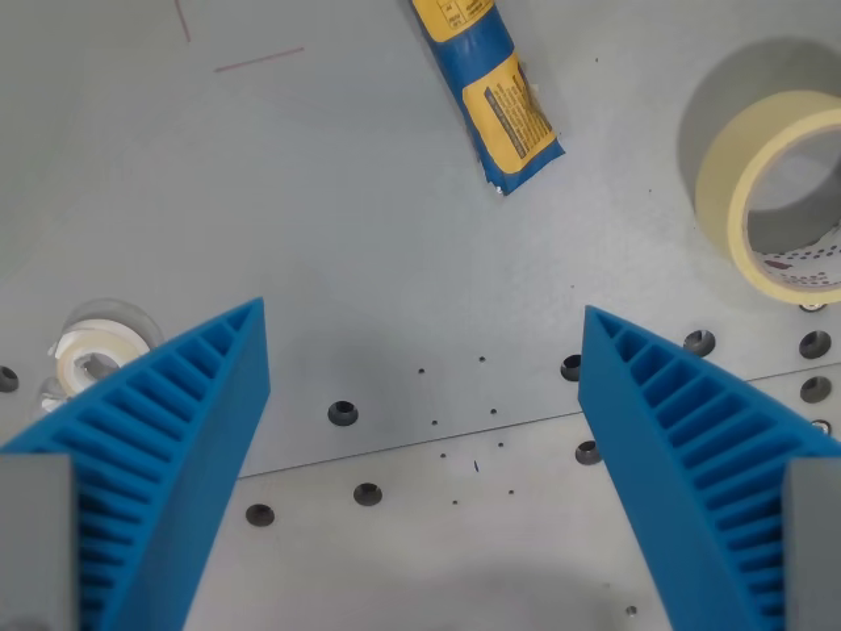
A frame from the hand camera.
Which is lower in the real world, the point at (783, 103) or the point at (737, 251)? the point at (783, 103)
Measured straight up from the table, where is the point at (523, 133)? about 2.7 cm
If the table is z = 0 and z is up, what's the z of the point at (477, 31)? about 3.3 cm
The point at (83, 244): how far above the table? about 0.0 cm
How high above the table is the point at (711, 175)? about 1.6 cm
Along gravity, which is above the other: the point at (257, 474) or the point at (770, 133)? the point at (770, 133)
